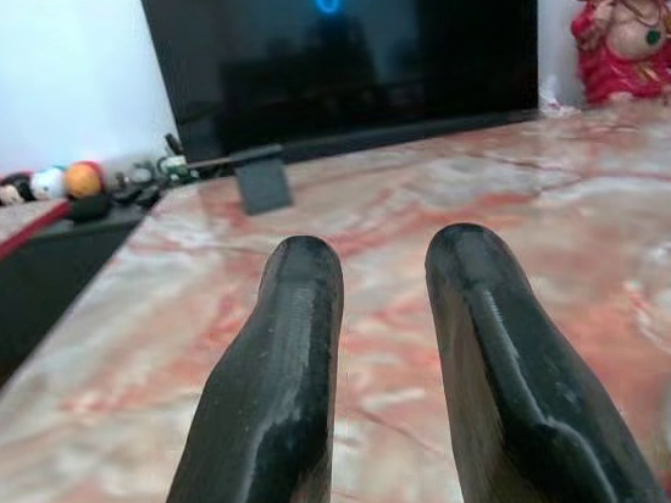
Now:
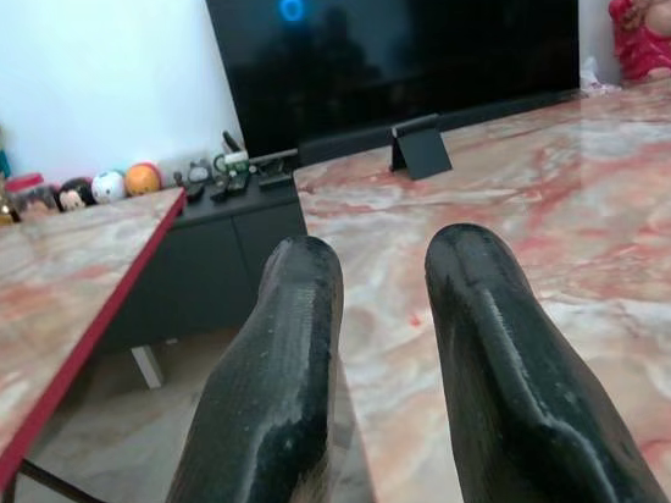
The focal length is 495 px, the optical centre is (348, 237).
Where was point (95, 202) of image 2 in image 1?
[34, 198]
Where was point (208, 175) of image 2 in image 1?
[150, 177]
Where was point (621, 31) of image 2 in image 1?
[581, 51]
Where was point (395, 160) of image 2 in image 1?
[244, 190]
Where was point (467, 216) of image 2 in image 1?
[244, 269]
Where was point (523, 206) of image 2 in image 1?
hidden
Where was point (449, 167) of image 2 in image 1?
[288, 203]
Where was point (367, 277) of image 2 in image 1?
[85, 338]
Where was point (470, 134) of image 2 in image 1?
[351, 162]
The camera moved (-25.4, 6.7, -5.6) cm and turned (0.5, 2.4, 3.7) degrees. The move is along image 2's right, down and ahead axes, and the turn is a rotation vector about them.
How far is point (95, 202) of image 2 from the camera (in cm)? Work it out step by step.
Match in image 1: (34, 198)
Lens distortion: small
Corrected for the turn = (34, 198) rotated by (-0.5, -2.4, -3.7) degrees = (2, 223)
Disparity in x = 2 - 95 = -93 px
Pixels from centre = 2 - 348 = -346 px
Depth = (focal length · move right - pixels from centre · move ahead) / disparity = (495 · (-25.4) - (-346) · (-5.6)) / (-93) = (-12573 - 1937.6) / (-93) = -14510.6 / (-93) = 156.0 cm
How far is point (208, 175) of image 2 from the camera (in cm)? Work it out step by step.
Match in image 1: (150, 177)
Lens distortion: small
Corrected for the turn = (150, 177) rotated by (-0.5, -2.4, -3.7) degrees = (122, 194)
Disparity in x = 122 - 208 = -86 px
Pixels from centre = 122 - 348 = -226 px
Depth = (focal length · move right - pixels from centre · move ahead) / disparity = (495 · (-25.4) - (-226) · (-5.6)) / (-86) = (-12573 - 1265.6) / (-86) = -13838.6 / (-86) = 160.9 cm
